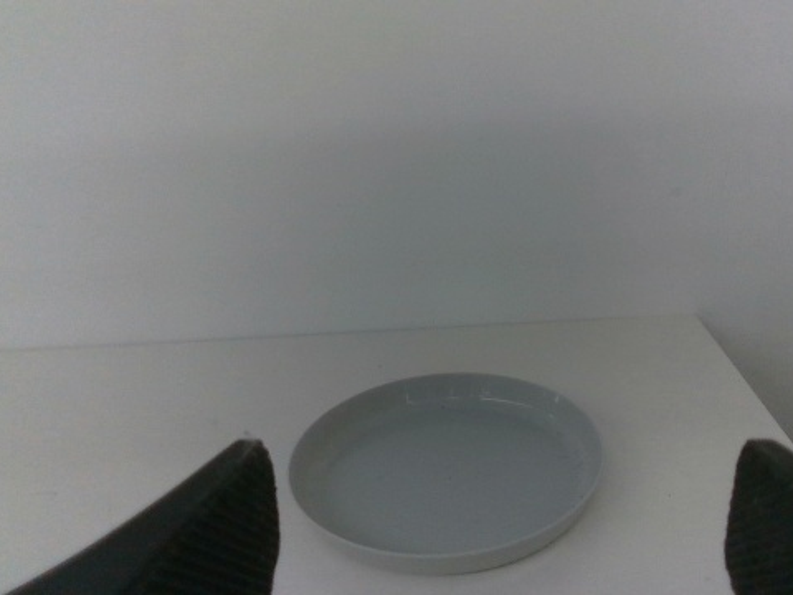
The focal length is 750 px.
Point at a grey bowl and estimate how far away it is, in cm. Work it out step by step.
Pixel: (450, 471)
Opposite edges: (289, 474), (600, 474)
Size in the image = 600 − 289 = 311 px
True size ≈ 17.9 cm
Depth = focal length × true size ÷ size in the image = 750 × 17.9 ÷ 311 = 43.2 cm
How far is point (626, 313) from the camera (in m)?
0.670
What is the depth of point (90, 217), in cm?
62.7
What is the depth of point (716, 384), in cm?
55.0
